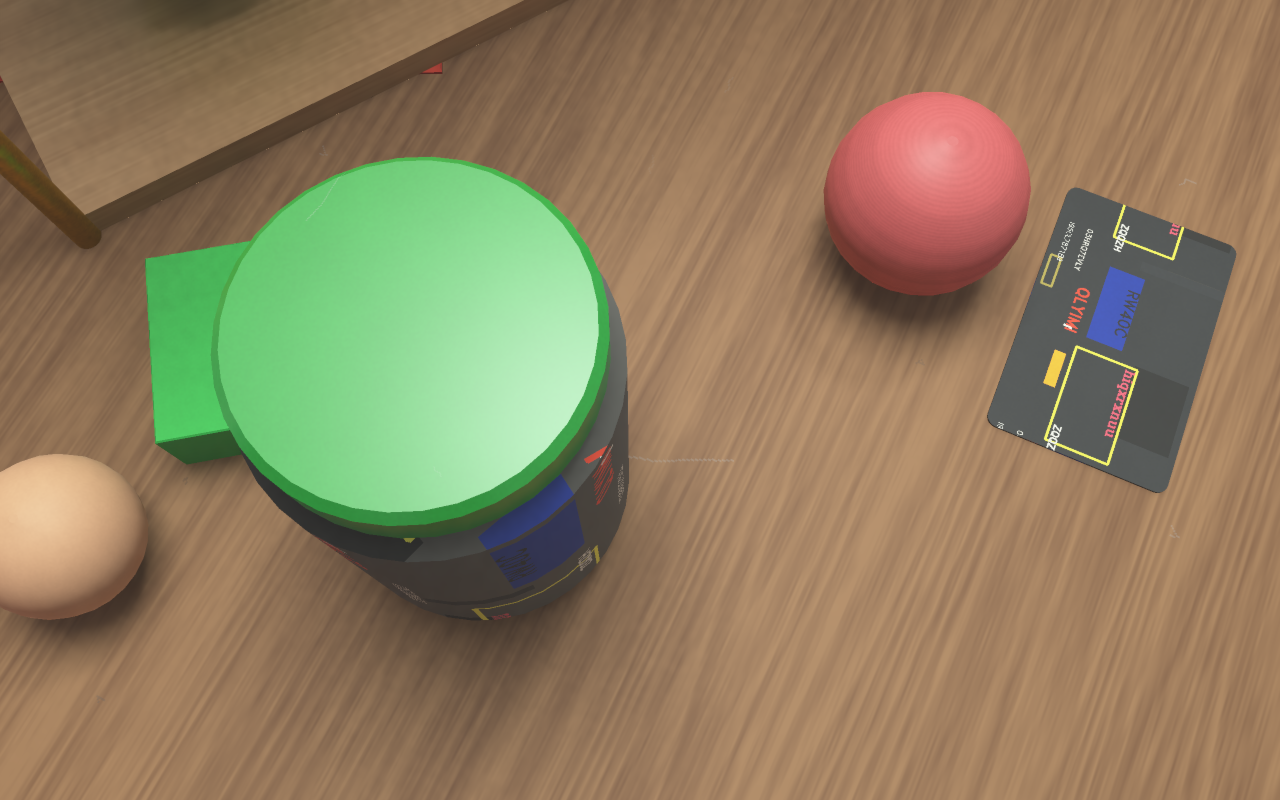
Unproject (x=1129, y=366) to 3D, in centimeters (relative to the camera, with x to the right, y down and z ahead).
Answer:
(14.6, -1.0, 32.0)

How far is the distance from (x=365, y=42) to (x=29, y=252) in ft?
0.400

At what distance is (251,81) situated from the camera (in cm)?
33.8

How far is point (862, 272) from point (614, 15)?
5.05 inches

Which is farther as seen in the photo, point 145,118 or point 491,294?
point 145,118

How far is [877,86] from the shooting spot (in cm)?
35.2

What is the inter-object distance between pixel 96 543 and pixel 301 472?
111mm

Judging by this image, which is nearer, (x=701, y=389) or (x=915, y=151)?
(x=915, y=151)

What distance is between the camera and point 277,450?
19.1 cm

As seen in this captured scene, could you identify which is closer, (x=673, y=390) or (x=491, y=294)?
(x=491, y=294)

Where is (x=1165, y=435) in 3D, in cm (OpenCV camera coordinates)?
(15.3, 1.0, 31.3)

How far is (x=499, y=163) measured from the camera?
34.2 centimetres

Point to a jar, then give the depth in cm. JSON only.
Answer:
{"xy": [431, 383], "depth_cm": 19.6}

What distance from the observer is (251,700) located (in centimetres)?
28.9

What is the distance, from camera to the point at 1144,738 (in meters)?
0.287

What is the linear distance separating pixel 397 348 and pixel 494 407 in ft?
0.071

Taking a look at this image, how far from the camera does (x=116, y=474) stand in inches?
11.16

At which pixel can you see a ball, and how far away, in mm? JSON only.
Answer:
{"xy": [67, 536], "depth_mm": 264}

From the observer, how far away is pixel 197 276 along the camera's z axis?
0.997 feet
